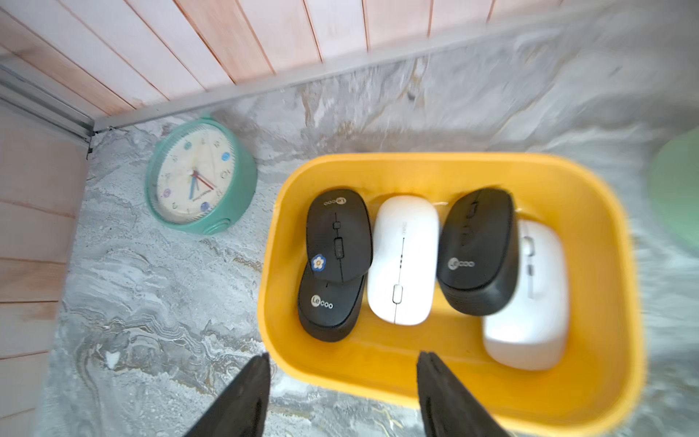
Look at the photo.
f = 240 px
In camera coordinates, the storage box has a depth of 150 mm.
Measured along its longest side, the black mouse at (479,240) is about 95 mm.
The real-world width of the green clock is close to 120 mm.
